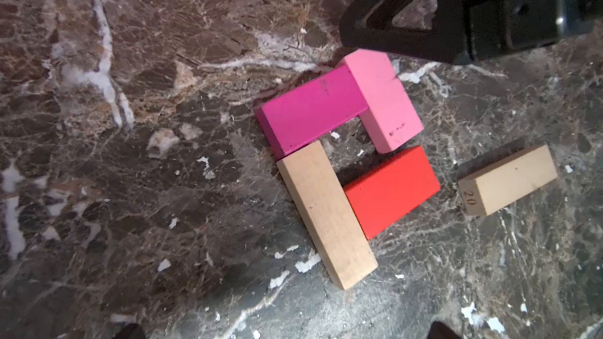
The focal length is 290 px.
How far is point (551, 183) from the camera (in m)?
0.228
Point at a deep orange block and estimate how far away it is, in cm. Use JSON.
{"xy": [390, 190], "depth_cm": 16.9}
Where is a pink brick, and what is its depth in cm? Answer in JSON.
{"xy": [316, 107], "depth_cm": 16.2}
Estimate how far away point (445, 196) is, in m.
0.198
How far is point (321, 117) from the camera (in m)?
0.162
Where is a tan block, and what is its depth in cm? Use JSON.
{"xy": [310, 180], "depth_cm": 15.7}
